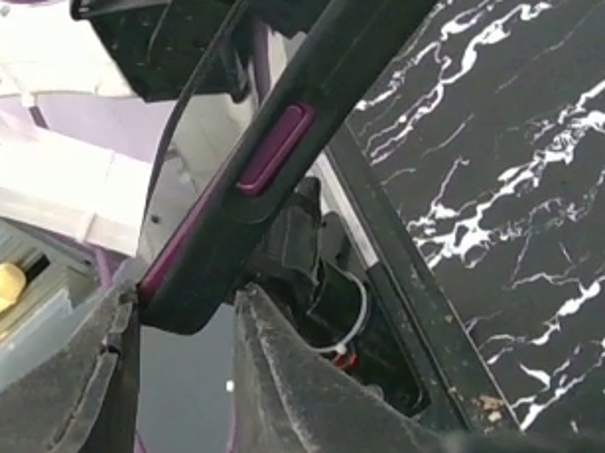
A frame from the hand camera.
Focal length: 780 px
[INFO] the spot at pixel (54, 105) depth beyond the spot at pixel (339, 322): 7.4 in
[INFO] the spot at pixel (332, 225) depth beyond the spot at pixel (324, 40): 21.6 in
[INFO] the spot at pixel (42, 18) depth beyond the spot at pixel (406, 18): 8.4 in
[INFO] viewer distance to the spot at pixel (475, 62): 25.5 in
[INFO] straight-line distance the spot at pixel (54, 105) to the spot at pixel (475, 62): 15.8 in
